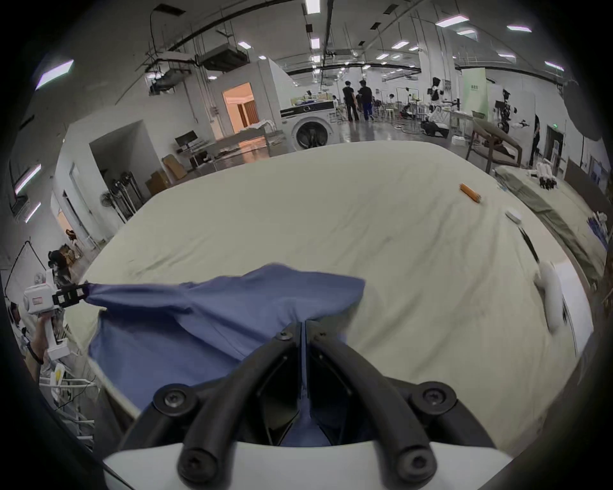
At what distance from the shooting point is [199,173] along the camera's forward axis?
4.313m

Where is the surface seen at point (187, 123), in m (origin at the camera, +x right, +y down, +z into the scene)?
(-4.198, -4.261, 4.506)

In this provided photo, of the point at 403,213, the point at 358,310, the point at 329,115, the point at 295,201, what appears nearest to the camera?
the point at 358,310

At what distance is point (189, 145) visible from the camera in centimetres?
447.4

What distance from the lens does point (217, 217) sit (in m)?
0.507

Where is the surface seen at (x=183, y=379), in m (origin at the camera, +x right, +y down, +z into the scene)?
(-0.127, 0.138, 0.123)

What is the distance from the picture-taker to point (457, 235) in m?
0.273

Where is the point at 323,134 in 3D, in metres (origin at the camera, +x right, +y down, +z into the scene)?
(0.194, -1.266, 1.828)

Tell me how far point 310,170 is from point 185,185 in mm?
901

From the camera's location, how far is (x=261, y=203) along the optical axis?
0.507 meters

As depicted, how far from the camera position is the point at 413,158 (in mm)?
595

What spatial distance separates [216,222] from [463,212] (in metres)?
0.648

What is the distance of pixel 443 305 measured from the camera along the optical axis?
19.4 cm

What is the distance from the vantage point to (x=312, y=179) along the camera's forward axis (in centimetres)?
56.8

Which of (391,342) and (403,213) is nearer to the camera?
(391,342)

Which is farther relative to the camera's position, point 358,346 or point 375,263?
point 375,263

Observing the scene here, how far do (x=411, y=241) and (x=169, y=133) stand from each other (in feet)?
22.343

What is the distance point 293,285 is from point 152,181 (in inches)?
248.66

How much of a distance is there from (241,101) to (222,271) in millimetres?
7574

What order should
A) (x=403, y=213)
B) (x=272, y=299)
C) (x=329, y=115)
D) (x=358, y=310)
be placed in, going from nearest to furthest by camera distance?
(x=272, y=299)
(x=358, y=310)
(x=403, y=213)
(x=329, y=115)

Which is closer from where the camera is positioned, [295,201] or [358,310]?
[358,310]

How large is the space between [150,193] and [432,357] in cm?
674.1

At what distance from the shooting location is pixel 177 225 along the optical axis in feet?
1.805
